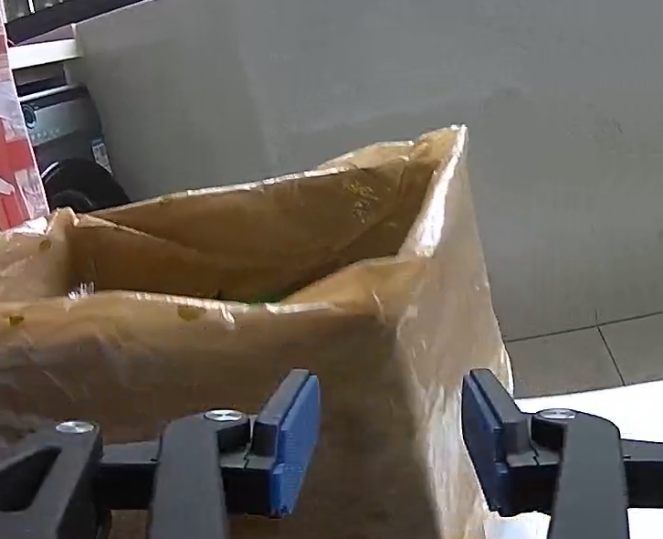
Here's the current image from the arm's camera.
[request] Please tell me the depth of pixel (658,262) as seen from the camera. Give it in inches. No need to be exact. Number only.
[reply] 61
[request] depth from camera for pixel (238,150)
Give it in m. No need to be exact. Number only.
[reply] 1.60
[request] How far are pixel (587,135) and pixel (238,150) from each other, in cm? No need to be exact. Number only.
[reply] 82
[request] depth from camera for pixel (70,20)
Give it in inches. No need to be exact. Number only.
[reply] 65
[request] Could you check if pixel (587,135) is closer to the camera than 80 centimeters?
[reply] No
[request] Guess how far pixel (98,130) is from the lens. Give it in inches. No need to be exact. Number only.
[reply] 62
